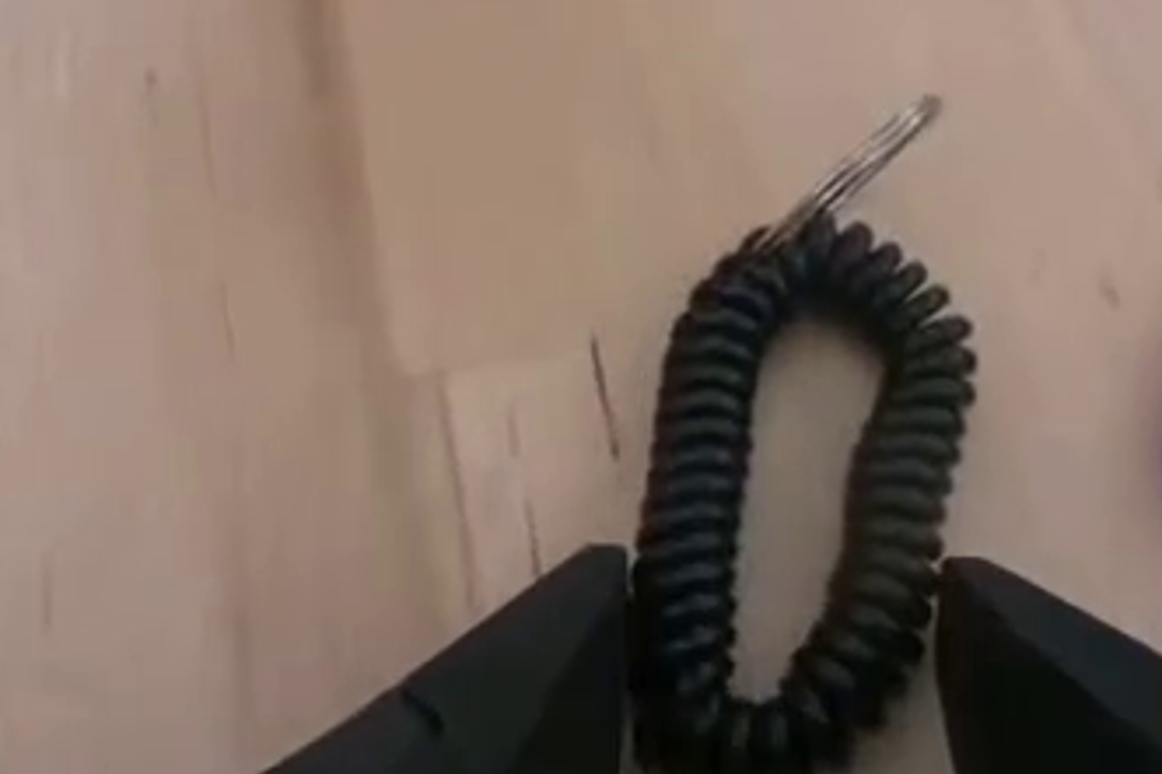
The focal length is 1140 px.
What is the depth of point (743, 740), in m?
0.09
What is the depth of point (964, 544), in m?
0.11
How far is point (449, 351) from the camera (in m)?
0.11
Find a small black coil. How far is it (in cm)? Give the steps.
Position in the image: (747, 751)
Edges: (646, 489), (939, 545)
Size in the image = sqrt((939 - 646)**2 + (545 - 489)**2) = 298 px
Physical size ~ 2.7 cm
Distance from the camera = focal length * physical size / size in the image = 1140 * 2.7 / 298 = 10.3 cm
